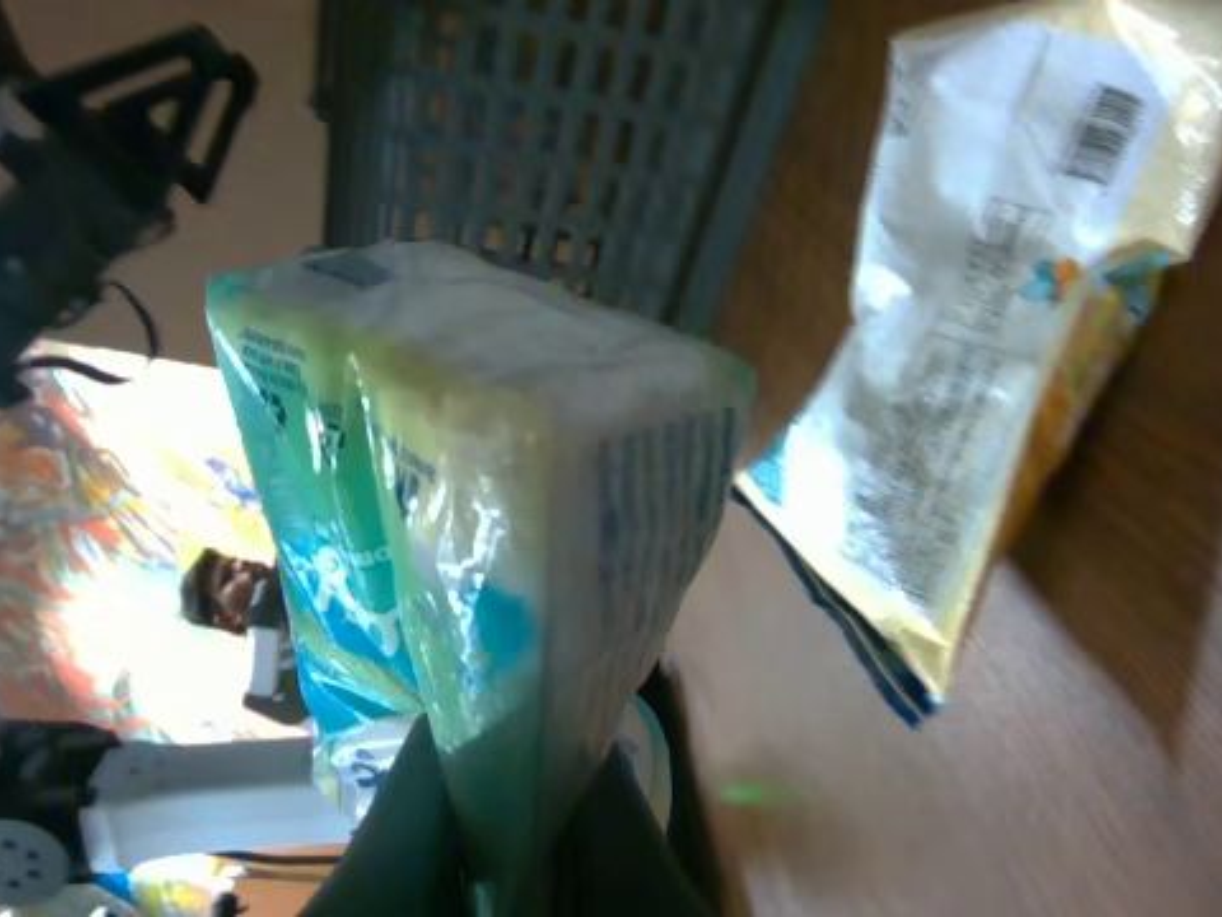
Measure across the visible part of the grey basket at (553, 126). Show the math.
Physical size ≈ 27.7 cm
Edge pixels: (329, 166), (765, 166)
Apparent size = 765 - 329 = 436 px
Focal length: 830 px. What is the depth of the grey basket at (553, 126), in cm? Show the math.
Distance from the camera = focal length × physical size / apparent size = 830 × 27.7 / 436 = 52.7 cm
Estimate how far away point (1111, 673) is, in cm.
23.7
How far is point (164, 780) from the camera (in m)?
0.491
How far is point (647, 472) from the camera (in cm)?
7.2
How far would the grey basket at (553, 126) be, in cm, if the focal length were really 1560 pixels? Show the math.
Distance from the camera = focal length × physical size / apparent size = 1560 × 27.7 / 436 = 99.1 cm
